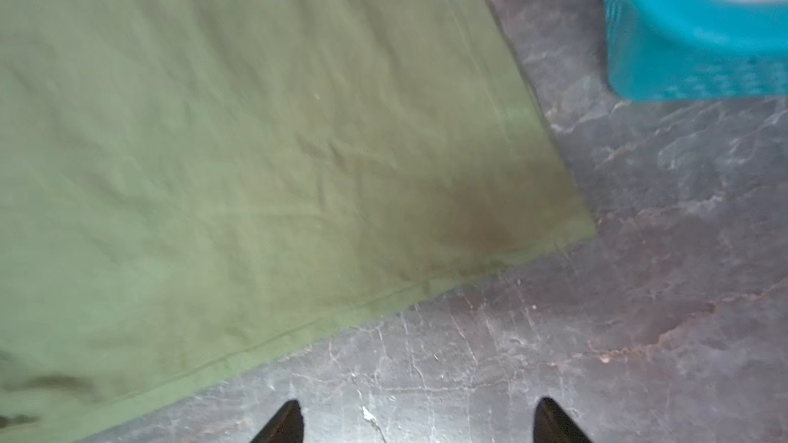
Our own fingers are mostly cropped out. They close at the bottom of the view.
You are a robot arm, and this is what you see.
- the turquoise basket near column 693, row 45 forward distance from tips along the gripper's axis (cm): 3.8
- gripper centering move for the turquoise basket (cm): right 7.5 / up 8.7
